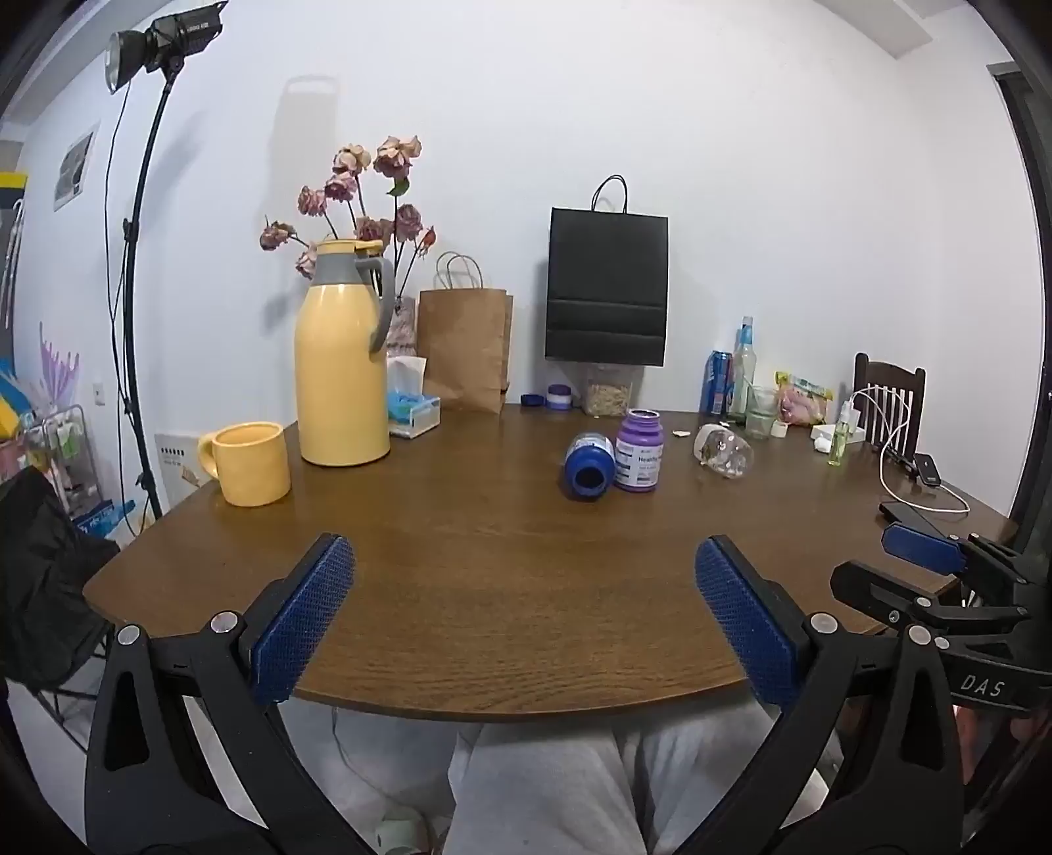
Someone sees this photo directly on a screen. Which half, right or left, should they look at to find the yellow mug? left
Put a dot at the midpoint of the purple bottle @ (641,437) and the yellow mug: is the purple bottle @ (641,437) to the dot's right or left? right
